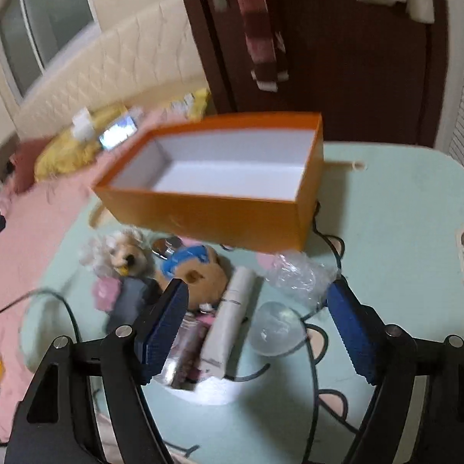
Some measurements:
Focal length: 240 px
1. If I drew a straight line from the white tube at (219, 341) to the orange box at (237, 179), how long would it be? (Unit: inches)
7
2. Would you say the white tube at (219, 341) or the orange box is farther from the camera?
orange box
